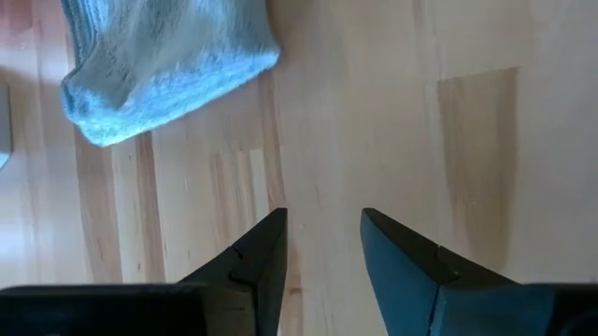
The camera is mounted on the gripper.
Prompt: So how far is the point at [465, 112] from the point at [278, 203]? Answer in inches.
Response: 4.0 in

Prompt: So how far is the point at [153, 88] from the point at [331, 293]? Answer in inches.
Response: 5.8 in

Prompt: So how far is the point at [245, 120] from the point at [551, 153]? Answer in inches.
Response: 5.8 in

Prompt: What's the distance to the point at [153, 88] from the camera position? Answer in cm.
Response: 16.7 cm

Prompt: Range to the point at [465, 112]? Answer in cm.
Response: 13.2 cm

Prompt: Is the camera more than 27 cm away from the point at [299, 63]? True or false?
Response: false

